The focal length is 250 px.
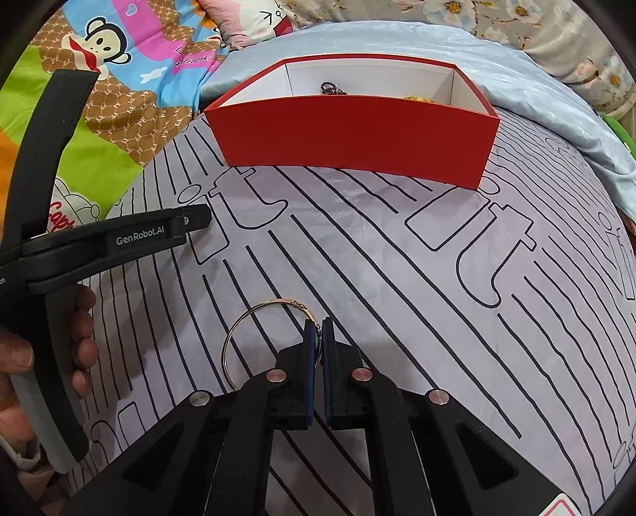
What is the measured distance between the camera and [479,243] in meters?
0.14

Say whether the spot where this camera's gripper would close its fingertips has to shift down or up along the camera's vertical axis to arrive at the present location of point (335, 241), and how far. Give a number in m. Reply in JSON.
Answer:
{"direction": "up", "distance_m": 0.052}

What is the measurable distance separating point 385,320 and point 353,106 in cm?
13.4

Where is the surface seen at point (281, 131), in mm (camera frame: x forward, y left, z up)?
(168, 29, 105)

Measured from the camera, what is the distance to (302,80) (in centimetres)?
27.0

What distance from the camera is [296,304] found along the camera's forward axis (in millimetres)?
137

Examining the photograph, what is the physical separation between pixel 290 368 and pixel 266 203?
13.2 cm

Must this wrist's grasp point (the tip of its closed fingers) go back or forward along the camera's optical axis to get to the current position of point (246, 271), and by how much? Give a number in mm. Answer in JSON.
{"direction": "forward", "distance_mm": 24}

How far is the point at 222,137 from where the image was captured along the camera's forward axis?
0.18m

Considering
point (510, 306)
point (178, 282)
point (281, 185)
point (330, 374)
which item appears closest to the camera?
point (330, 374)

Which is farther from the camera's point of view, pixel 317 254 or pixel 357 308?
pixel 317 254

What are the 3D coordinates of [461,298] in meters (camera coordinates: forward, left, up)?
(0.123, -0.081, -0.018)

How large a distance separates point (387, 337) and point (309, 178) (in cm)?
13.4

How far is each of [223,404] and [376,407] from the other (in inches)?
1.92

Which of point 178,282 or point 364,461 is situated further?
point 178,282

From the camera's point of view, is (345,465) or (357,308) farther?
(357,308)

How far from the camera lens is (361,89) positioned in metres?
0.26

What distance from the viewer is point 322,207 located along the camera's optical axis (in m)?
0.17

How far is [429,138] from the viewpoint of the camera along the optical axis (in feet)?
0.45

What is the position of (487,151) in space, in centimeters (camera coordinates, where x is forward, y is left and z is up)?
(12.7, -11.6, 8.1)

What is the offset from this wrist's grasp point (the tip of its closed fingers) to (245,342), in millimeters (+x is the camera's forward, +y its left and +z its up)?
(1, 43, -6)

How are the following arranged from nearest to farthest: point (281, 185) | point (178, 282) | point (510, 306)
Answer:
1. point (510, 306)
2. point (178, 282)
3. point (281, 185)

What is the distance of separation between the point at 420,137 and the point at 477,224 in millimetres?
71

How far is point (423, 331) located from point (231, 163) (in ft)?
0.71

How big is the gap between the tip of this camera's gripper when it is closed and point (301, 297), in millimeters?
25

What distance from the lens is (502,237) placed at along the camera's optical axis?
136mm

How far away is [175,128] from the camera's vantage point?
1.112 ft
